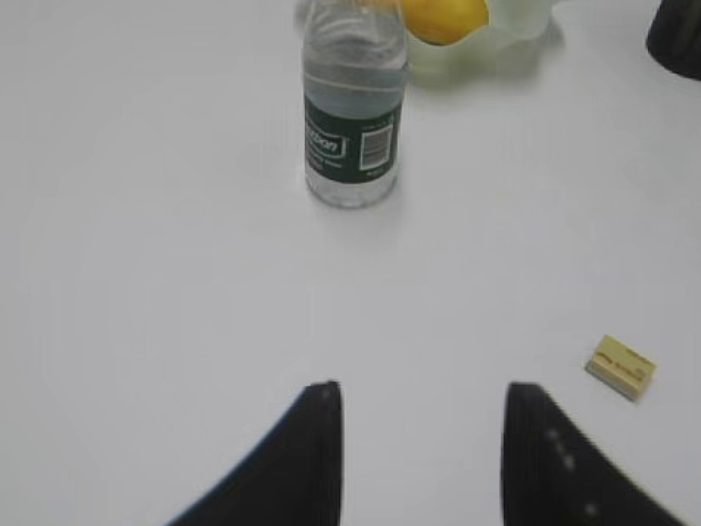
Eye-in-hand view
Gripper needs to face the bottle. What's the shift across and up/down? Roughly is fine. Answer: left by 3 centimeters; up by 2 centimeters
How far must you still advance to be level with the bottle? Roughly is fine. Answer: 29 centimeters
